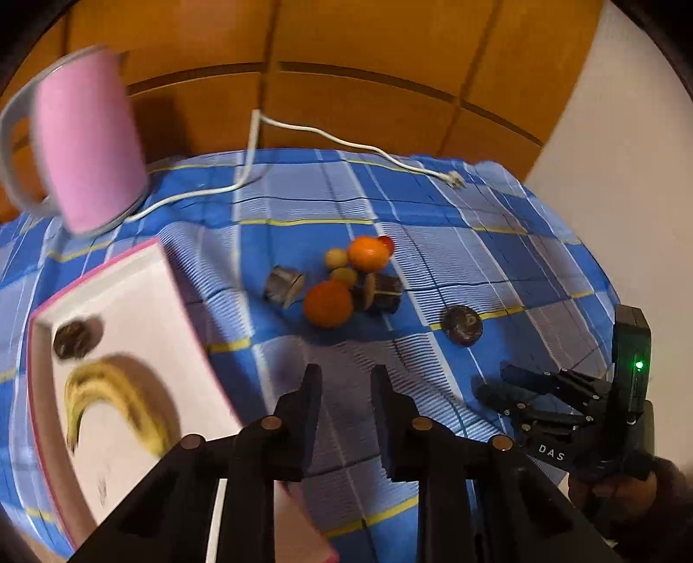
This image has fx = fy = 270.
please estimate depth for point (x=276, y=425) 7.5 cm
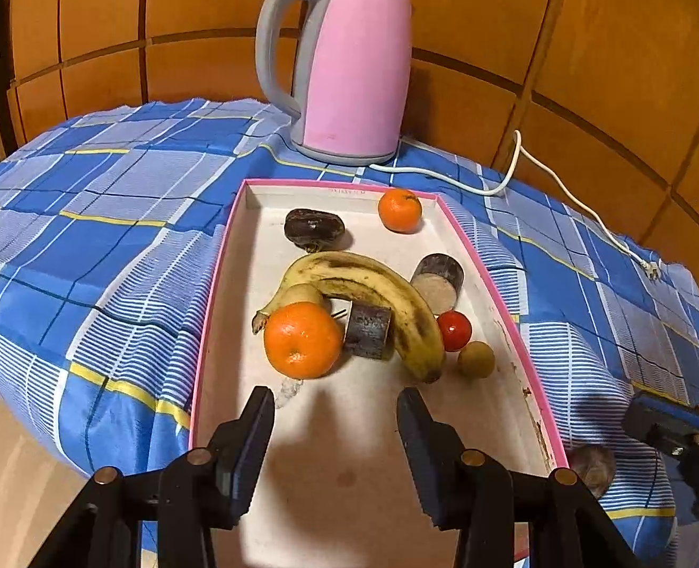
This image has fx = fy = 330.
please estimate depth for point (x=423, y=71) 44.1 cm
